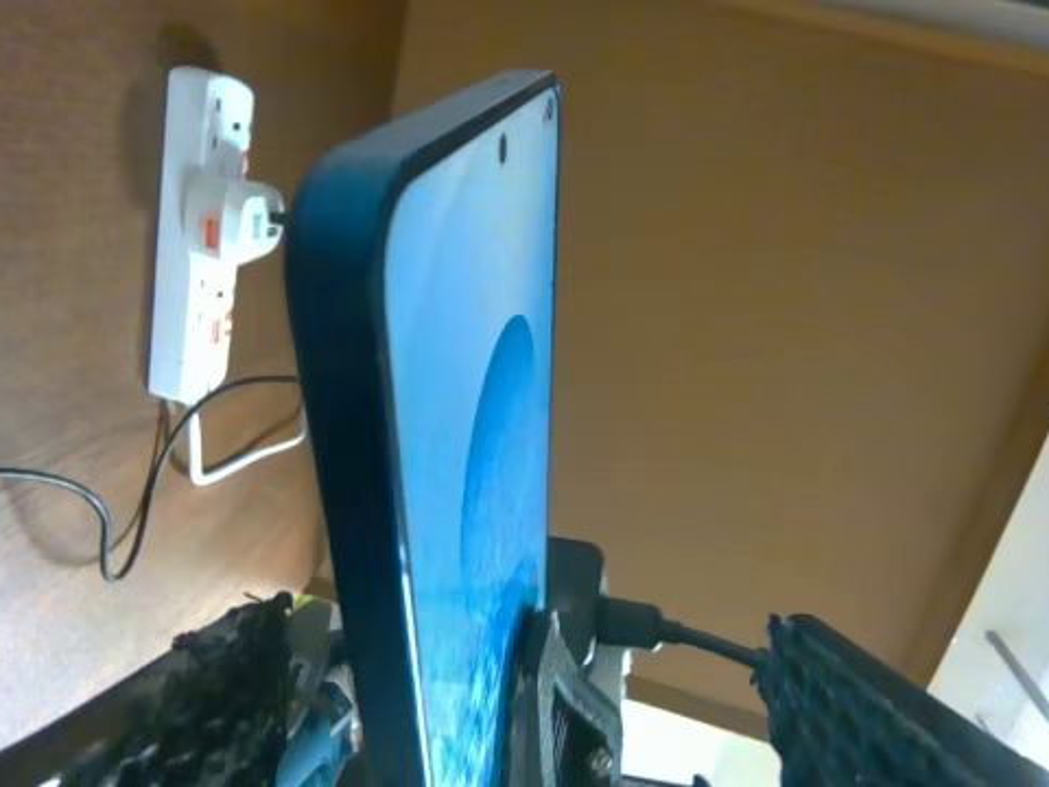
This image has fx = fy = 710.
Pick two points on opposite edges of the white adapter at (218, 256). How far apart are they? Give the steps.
Physical size ~ 20.4 cm
Edges: (210, 390), (229, 78)
Apparent size = sqrt((229 - 210)**2 + (390 - 78)**2) = 313 px
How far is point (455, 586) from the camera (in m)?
0.09
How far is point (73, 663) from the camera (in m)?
0.46
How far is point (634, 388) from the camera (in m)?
0.85
